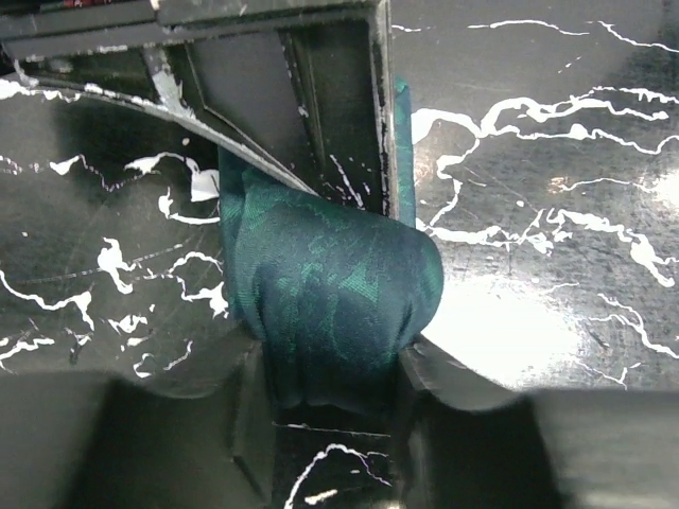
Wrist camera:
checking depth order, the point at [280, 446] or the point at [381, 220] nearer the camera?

point at [381, 220]

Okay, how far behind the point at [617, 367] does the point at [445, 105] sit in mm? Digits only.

24

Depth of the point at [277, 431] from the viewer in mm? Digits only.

147

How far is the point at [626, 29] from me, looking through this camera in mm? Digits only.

188

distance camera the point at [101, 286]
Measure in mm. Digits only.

158

